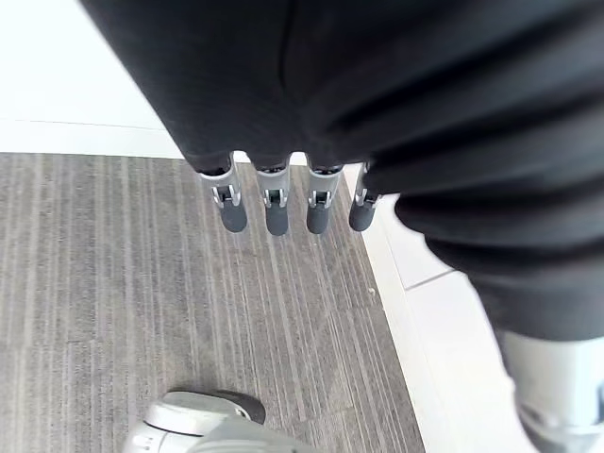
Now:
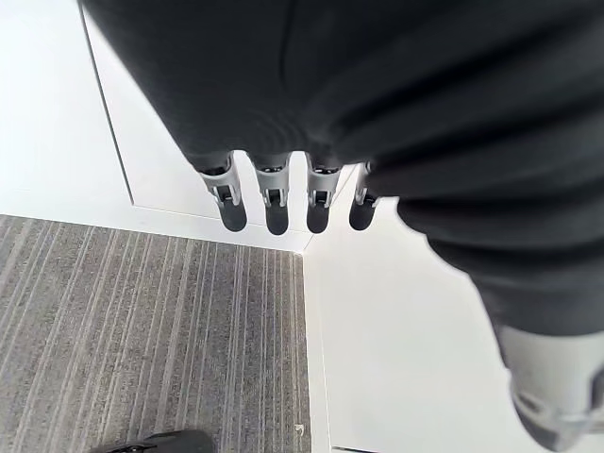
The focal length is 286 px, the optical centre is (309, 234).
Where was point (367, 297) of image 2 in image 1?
hidden
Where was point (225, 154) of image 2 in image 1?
on the gripper
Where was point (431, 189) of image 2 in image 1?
on the gripper
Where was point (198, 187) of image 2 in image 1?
hidden
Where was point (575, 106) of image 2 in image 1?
on the gripper
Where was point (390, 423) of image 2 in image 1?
hidden
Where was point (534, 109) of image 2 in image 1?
on the gripper
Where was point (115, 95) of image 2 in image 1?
hidden
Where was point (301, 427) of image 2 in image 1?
[372, 289]
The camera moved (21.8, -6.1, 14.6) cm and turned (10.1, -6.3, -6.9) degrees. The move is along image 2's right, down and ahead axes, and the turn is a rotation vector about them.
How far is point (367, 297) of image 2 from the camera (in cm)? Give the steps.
In image 1: hidden, so can't triangulate
Depth by eye ≈ 41.5 cm
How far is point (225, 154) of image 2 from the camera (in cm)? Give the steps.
In image 1: it moves with the camera, so can't triangulate
Depth by eye ≈ 9.5 cm
